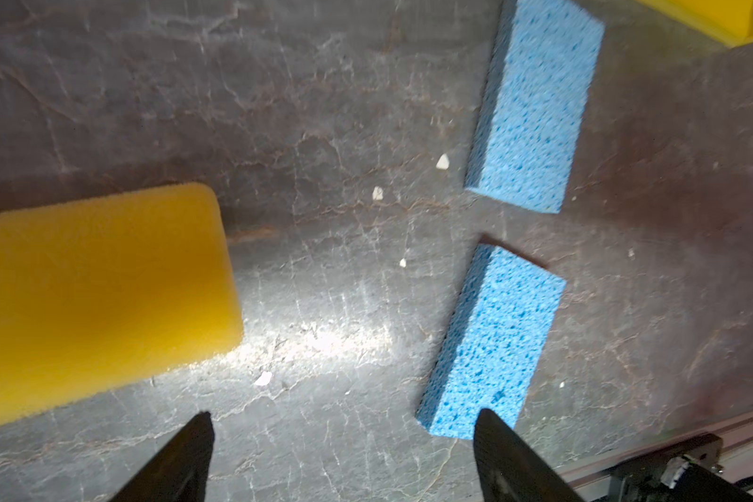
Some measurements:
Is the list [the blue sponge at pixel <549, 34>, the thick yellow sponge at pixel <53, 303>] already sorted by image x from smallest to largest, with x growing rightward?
no
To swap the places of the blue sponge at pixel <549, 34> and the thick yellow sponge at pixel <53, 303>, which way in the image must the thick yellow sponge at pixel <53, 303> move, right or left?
right
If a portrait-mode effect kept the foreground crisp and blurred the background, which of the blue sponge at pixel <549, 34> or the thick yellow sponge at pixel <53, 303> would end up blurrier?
the blue sponge
